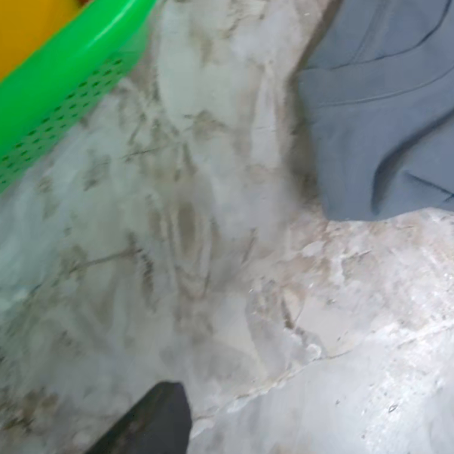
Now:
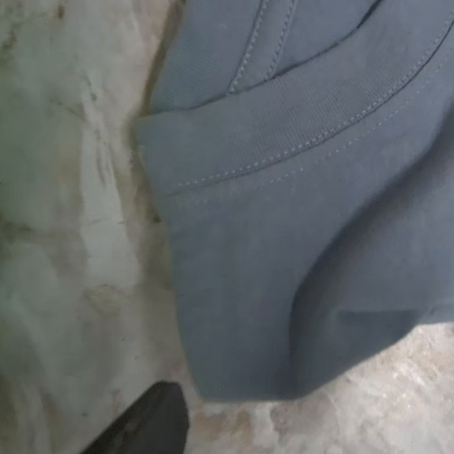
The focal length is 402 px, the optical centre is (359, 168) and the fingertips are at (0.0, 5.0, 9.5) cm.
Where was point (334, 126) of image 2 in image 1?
[403, 88]
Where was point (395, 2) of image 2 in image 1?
[439, 34]
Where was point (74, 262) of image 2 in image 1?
[244, 148]
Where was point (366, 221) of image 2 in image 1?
[417, 137]
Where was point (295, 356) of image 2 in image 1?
[376, 197]
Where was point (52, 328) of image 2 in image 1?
[225, 184]
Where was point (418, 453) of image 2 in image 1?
[429, 309]
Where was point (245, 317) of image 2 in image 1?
[351, 171]
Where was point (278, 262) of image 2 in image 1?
[370, 148]
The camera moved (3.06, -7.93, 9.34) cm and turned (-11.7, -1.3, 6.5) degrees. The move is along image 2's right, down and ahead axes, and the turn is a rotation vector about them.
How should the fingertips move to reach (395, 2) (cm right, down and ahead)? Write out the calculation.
Match in image 1: (439, 34)
Lens distortion: small, but non-square pixels can throw off triangulation
Estimated depth ≈ 13.1 cm
Right of the camera ≈ 1.2 cm
Down from the camera ≈ -5.1 cm
From the fingertips = (right, down, depth) - fingertips = (1.2, -5.1, 13.1) - (0.0, 5.0, 9.5) = (1.2, -10.1, 3.6) cm
Between the fingers? no
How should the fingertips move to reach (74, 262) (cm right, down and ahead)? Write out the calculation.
Match in image 1: (244, 148)
Lens distortion: small
Without the rotation = (244, 148) rotated by (11.7, 1.3, -6.5) degrees = (244, 77)
Disparity in y = 77 - 262 = -185 px
Pixels from centre = 77 - 168 = -91 px
Depth = (focal length · move down - pixels from centre · move ahead) / disparity = (402 · (-7.93) - (-91) · 9.34) / (-185) = (-3187.86 - (-849.94)) / (-185) = -2337.92 / (-185) = 12.6 cm
Right of the camera ≈ -8.9 cm
Down from the camera ≈ 2.7 cm
From the fingertips = (right, down, depth) - fingertips = (-8.9, 2.7, 12.6) - (0.0, 5.0, 9.5) = (-8.9, -2.3, 3.1) cm
Between the fingers? no
